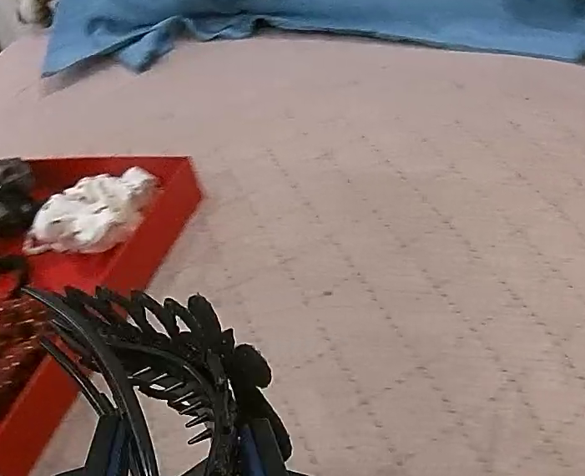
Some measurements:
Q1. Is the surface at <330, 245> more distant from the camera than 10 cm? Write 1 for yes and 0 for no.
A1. 1

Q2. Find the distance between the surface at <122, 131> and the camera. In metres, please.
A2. Roughly 0.462 m from the viewpoint.

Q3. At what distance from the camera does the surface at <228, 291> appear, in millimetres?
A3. It's roughly 293 mm from the lens.

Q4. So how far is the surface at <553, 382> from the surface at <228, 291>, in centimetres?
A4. Just about 18.4 cm.

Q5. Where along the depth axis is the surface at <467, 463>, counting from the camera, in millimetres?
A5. Maybe 196 mm.

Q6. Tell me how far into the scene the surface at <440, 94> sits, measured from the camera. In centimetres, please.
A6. Approximately 39.4 cm.

